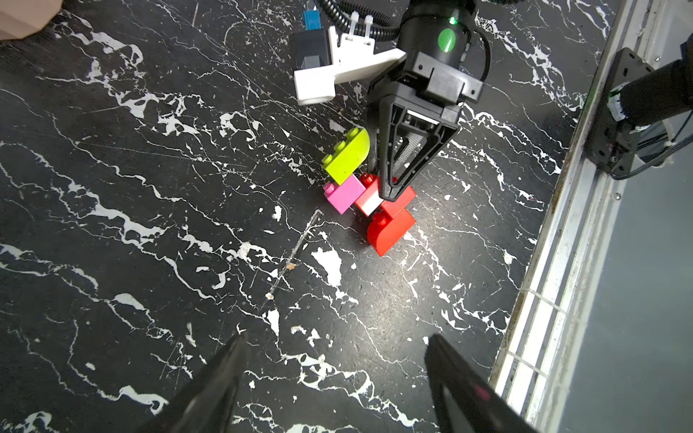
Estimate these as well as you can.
- How far should the jaws open to grab the lime green brick, in millimetres? Roughly is fine. Just the number.
= 27
- The lime green brick, length end to end, in millimetres? Roughly is fine. Just the number.
= 48
